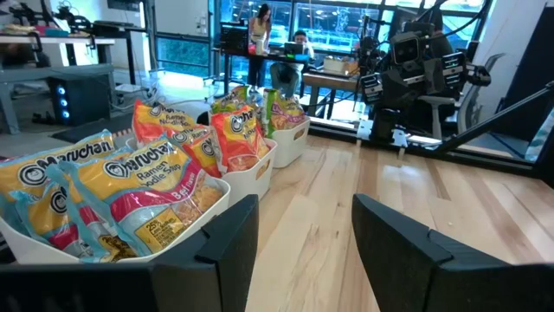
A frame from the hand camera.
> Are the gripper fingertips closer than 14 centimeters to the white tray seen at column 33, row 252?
no
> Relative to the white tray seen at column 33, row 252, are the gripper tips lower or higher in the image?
higher
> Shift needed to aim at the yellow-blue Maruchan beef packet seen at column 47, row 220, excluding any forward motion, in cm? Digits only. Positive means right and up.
[-21.9, -8.1]
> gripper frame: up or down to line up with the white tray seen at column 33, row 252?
down
